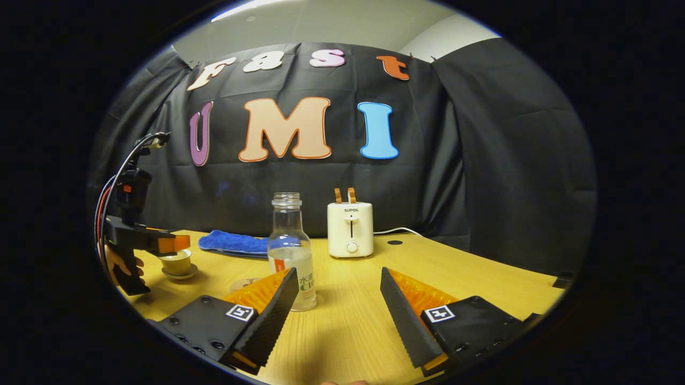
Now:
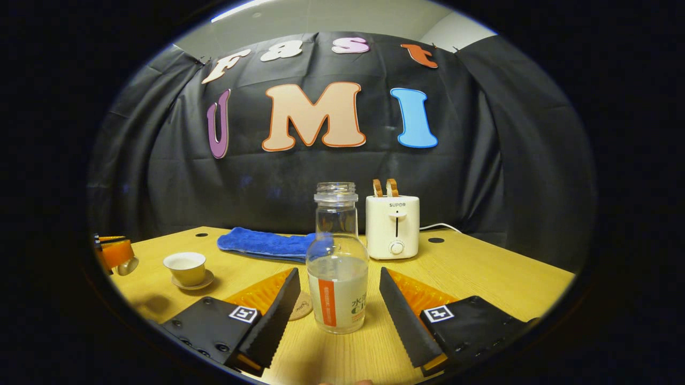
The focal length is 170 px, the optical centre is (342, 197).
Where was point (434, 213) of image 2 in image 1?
[395, 218]
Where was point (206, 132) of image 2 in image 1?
[189, 140]
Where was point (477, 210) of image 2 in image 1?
[438, 215]
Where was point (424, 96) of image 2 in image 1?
[389, 109]
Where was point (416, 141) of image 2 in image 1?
[377, 153]
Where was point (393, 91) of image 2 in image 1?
[360, 105]
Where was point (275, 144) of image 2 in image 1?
[250, 155]
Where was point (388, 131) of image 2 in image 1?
[353, 143]
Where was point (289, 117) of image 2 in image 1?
[263, 131]
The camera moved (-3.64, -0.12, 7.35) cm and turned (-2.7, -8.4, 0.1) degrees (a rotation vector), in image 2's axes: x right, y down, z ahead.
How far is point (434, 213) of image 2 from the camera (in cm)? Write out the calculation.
Match in image 1: (395, 218)
Lens distortion: too large to triangulate
Depth by eye ≈ 62.3 cm
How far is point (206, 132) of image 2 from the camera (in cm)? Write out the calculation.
Match in image 1: (189, 140)
Lens distortion: too large to triangulate
Depth by eye ≈ 52.8 cm
